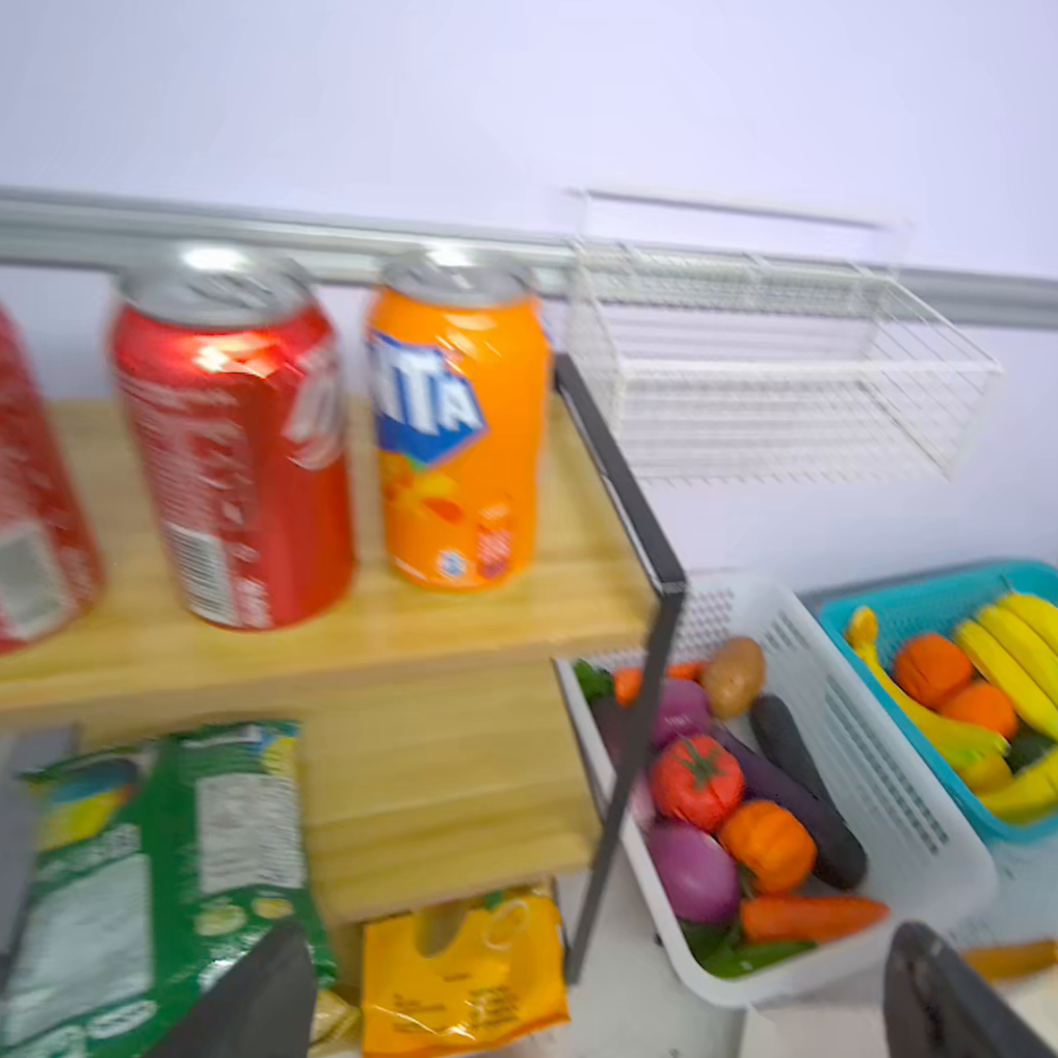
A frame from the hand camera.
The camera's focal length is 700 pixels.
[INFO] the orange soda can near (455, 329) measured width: 58 mm.
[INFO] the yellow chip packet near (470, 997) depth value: 441 mm.
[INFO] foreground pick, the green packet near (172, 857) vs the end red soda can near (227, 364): The end red soda can.
